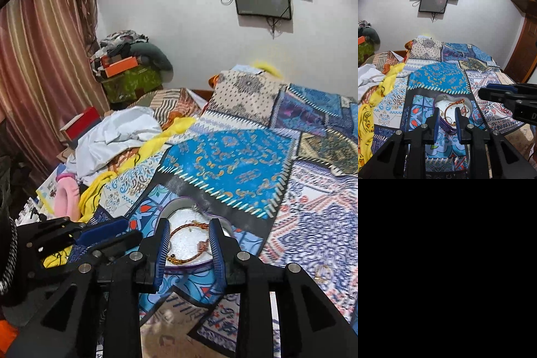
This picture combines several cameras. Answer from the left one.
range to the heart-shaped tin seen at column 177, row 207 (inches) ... 9.1
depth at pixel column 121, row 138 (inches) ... 26.5
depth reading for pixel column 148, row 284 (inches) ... 2.4
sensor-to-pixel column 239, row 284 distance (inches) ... 2.3
